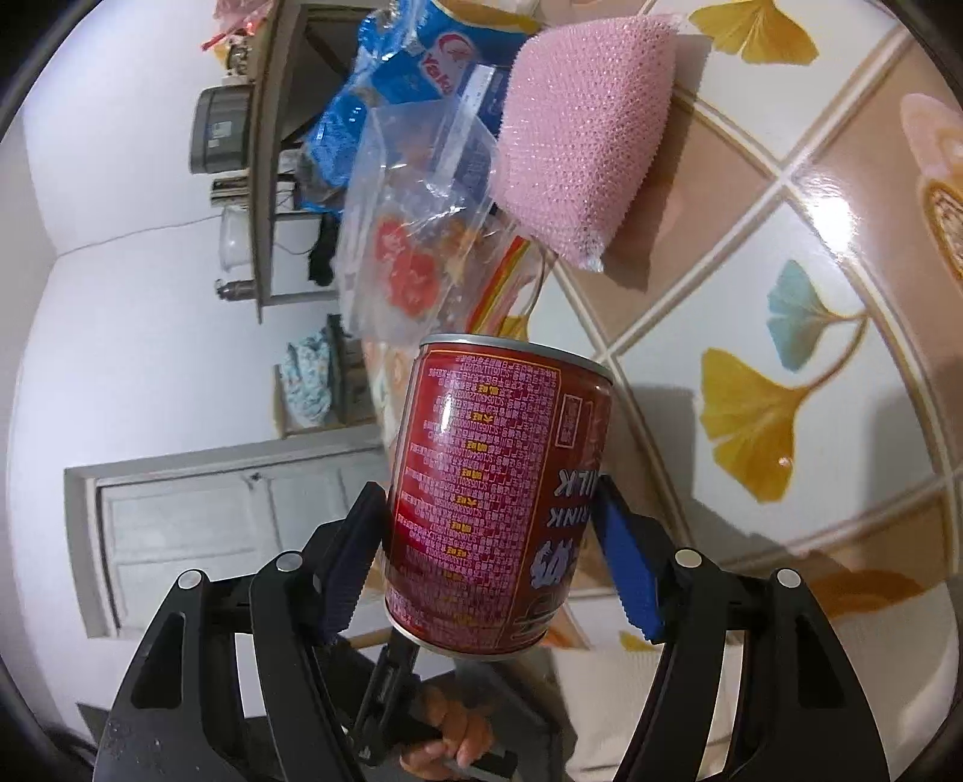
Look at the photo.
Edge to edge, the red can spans 0.058 m.
